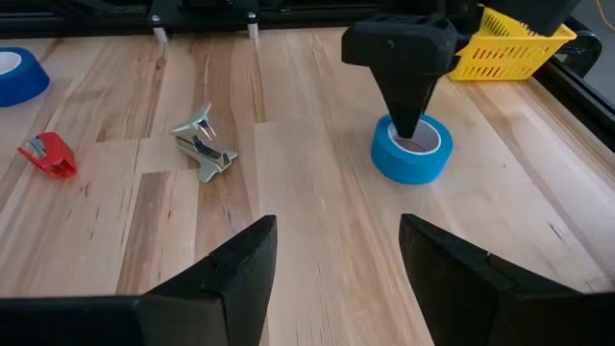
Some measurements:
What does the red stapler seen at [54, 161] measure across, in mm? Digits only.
25
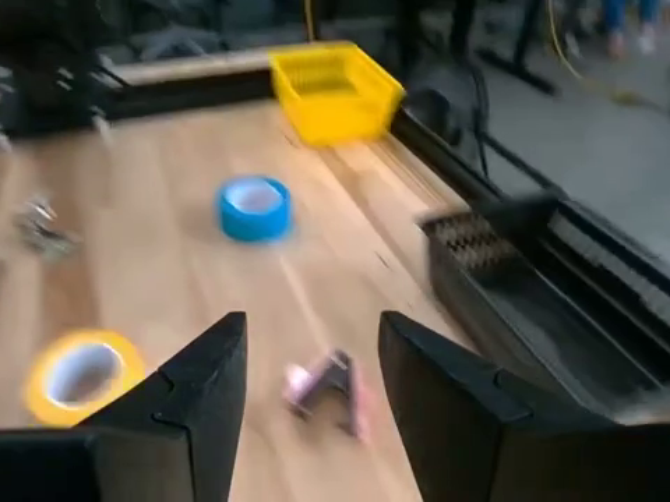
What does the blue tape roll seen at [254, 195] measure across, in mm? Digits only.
58
